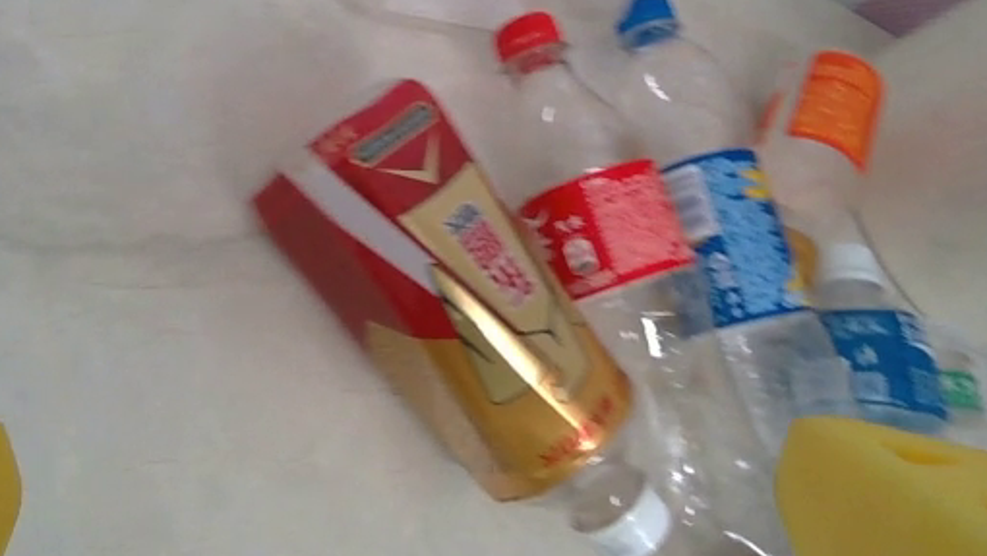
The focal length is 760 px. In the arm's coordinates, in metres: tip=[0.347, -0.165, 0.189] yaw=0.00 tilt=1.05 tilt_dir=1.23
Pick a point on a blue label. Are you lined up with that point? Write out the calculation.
Blue label: at (730, 217)
Where the gripper would land, going straight down: (103, 533)
Error right in the image ≈ 0.232 m
Error up in the image ≈ 0.128 m
Image right, in the arm's axes = (cos(yaw), sin(yaw)) = (cos(0.00), sin(0.00)) = (1.000, 0.000)
Image up, in the arm's axes = (-sin(yaw), cos(yaw)) = (0.000, 1.000)
Move = error right * image right + error up * image up = 0.232 * (1.000, 0.000) + 0.128 * (0.000, 1.000) = (0.232, 0.128) m
New position = tip + move = (0.347, -0.165) + (0.232, 0.128) = (0.579, -0.037) m
Length of the move = sqrt(0.232^2 + 0.128^2) = 0.265 m
Lined up (within 0.02 m)? 0.265 >= 0.02, so no
